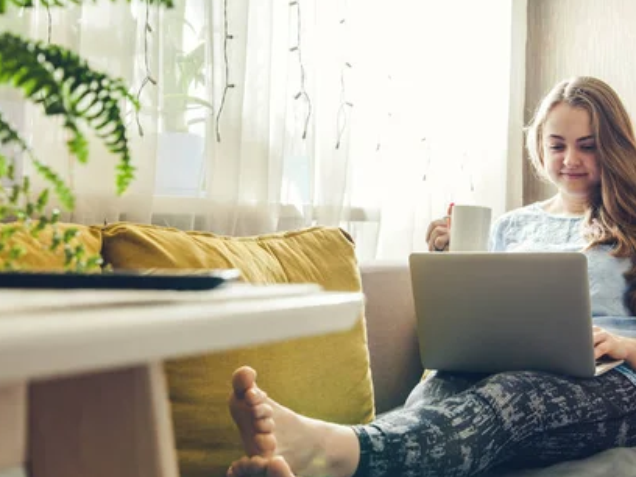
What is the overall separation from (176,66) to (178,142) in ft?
0.46

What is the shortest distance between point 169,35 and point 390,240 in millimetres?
993

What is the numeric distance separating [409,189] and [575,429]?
1183 millimetres

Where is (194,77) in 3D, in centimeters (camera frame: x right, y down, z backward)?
(-23, -30, -181)

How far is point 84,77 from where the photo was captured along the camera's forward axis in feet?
2.26

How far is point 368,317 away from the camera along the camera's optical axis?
1.92 metres

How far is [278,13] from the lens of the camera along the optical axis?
207cm

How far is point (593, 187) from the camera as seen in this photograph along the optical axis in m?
2.01

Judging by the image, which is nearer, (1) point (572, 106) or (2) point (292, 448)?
(2) point (292, 448)

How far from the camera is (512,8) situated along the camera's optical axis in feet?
10.1

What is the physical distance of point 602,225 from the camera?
1.91 m

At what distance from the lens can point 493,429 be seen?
1.35 meters

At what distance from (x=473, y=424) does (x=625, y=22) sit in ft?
6.84

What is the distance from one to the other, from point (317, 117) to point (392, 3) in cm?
50

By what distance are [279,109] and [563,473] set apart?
0.99 m

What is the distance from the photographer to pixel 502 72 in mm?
3065

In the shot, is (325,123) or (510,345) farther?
(325,123)

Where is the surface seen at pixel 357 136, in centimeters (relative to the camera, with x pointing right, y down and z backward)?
(10, -25, -237)

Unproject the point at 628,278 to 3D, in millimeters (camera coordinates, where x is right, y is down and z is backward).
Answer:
(599, 76, -1809)

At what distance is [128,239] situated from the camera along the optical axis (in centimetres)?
136

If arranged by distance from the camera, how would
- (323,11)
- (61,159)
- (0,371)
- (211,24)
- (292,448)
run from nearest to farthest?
(0,371) → (292,448) → (61,159) → (211,24) → (323,11)

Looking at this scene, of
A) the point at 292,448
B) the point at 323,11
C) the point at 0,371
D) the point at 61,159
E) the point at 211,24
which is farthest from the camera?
the point at 323,11
